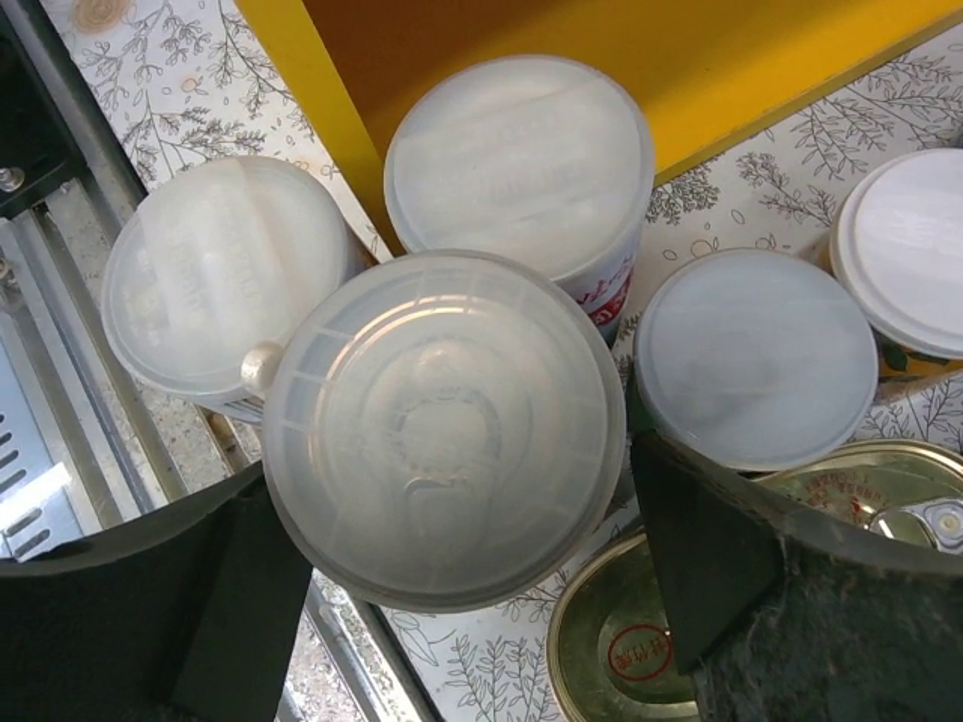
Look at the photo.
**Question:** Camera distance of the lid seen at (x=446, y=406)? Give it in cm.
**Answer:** 10.1 cm.

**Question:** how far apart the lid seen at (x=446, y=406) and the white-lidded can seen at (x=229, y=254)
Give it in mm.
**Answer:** 78 mm.

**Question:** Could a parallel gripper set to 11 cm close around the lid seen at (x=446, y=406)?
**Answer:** Yes.

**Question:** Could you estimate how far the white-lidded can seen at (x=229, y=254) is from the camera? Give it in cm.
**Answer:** 14.3 cm.

